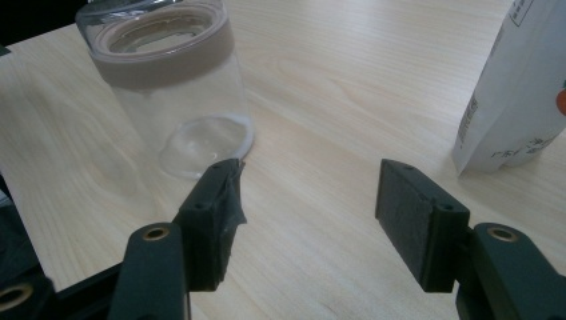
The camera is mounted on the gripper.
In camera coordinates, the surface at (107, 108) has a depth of 0.28 m.
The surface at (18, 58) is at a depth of 0.39 m.
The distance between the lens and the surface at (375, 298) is 0.14 m.
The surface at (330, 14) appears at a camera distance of 0.39 m.
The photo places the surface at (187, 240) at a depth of 0.07 m.
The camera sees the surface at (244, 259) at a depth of 0.16 m.
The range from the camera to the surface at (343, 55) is 0.31 m.
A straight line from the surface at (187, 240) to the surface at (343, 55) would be 0.29 m long.
